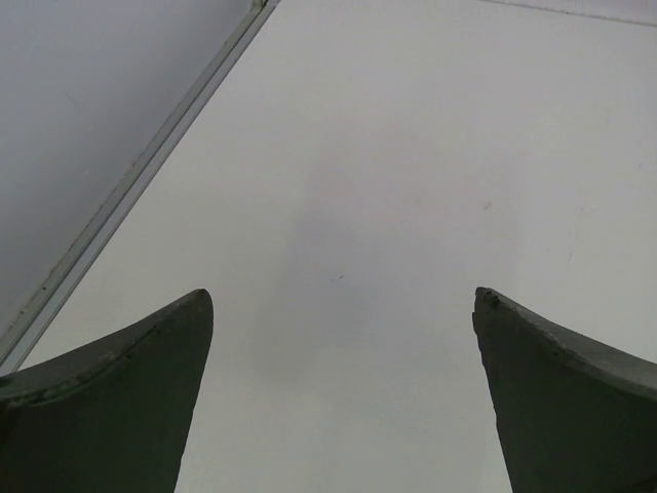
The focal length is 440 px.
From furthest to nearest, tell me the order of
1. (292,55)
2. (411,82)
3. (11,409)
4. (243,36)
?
(243,36), (292,55), (411,82), (11,409)

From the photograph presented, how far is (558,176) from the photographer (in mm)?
311

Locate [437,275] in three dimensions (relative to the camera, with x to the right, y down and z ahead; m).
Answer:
(0.069, 0.018, 0.276)

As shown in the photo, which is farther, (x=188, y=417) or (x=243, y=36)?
(x=243, y=36)

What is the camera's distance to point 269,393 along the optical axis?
24.5 cm

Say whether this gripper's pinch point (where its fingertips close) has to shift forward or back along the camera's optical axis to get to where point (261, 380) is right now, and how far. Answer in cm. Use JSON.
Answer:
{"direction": "forward", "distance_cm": 10.0}

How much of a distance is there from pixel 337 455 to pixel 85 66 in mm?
318

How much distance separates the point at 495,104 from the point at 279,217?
200 mm

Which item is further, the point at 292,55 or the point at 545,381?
the point at 292,55

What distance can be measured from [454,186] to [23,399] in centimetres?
28.9

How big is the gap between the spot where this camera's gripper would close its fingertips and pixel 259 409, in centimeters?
12.3

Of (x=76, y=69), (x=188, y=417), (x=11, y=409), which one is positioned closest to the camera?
(x=11, y=409)

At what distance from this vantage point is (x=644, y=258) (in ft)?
0.892

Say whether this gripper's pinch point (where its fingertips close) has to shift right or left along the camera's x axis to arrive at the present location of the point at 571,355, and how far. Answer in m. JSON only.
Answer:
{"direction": "right", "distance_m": 0.044}

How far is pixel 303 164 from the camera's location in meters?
0.332

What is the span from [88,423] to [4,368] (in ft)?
0.829

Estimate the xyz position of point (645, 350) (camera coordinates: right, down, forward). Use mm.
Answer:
(181, 59, 241)

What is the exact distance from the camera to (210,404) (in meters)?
0.244

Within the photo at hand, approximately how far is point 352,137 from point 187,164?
128 mm

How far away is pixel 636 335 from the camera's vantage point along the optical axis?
0.807ft

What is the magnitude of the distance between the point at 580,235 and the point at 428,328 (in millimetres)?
124

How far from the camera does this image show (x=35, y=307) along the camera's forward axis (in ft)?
1.049

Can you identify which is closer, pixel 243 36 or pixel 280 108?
pixel 280 108

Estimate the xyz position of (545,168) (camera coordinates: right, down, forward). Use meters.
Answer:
(0.159, -0.057, 0.315)

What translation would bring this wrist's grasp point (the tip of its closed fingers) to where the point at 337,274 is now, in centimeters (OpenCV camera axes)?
(0.1, 0.0, 13.2)

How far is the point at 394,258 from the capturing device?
28.4cm

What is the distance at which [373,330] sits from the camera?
0.260 metres
